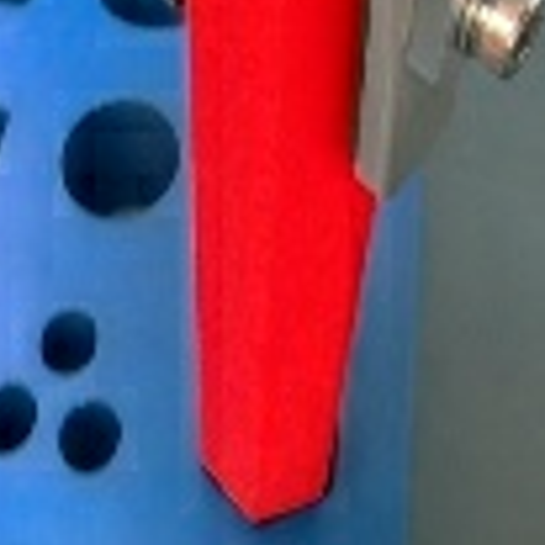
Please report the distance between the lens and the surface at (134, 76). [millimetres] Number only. 315
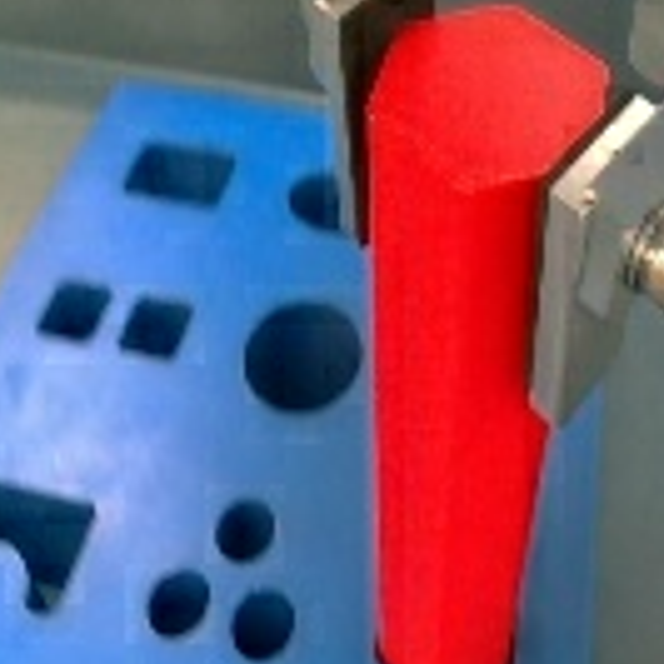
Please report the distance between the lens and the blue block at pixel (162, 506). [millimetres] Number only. 256
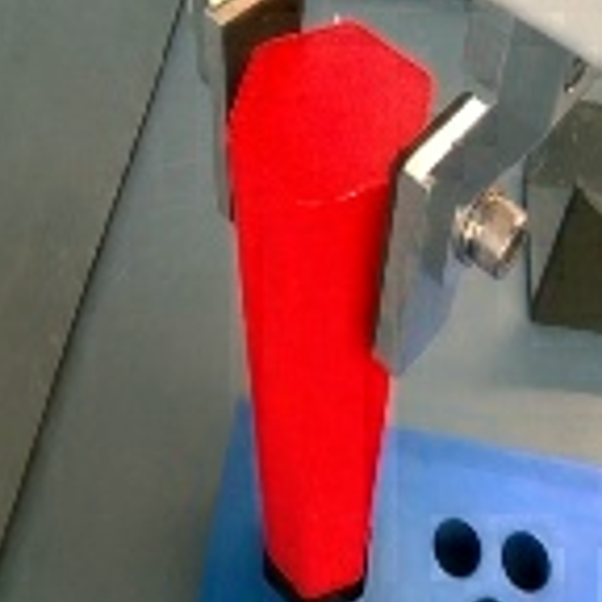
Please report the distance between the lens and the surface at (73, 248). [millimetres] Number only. 368
